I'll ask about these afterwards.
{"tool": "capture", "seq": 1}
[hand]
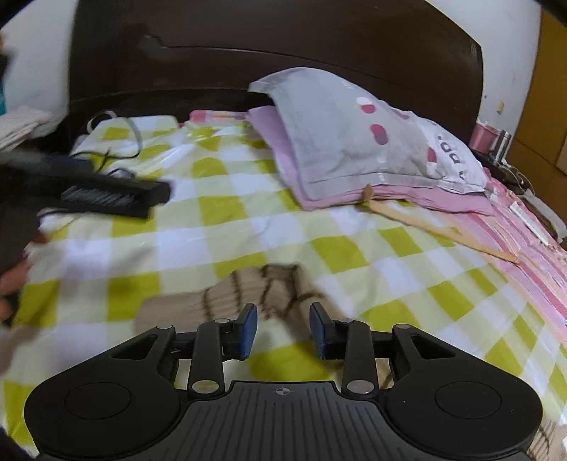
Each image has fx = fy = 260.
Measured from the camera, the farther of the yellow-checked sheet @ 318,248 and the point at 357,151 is the point at 357,151.
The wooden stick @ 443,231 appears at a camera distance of 0.420 meters.
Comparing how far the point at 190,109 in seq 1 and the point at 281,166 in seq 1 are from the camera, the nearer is the point at 281,166 in seq 1.
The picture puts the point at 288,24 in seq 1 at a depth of 0.509 meters.
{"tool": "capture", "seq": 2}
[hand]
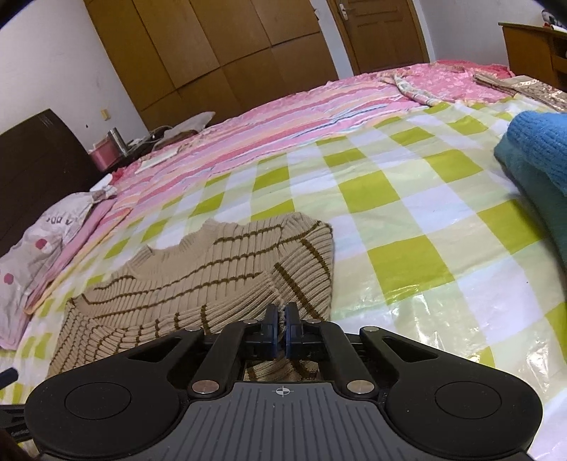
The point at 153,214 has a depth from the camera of 0.518 meters.
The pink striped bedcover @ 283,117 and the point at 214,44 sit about 1.580 meters from each other.
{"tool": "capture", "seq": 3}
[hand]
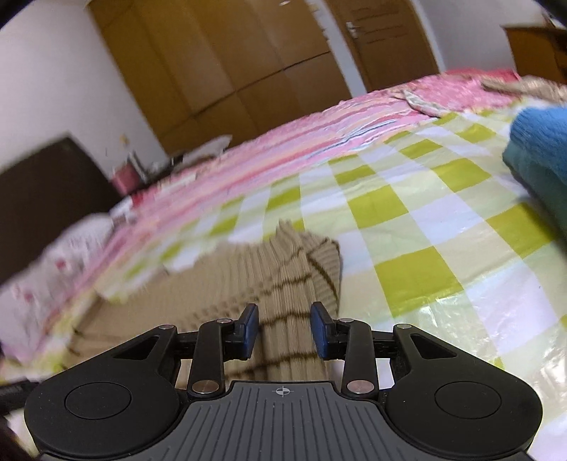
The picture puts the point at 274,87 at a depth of 1.852 meters.
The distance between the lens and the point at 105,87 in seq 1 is 0.444 meters.
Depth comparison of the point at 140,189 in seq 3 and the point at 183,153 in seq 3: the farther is the point at 183,153 in seq 3.
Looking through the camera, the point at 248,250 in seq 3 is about 0.294 meters away.
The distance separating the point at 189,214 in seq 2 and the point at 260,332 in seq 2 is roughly 0.362 meters.
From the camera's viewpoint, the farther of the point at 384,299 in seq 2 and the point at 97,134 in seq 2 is the point at 97,134 in seq 2.
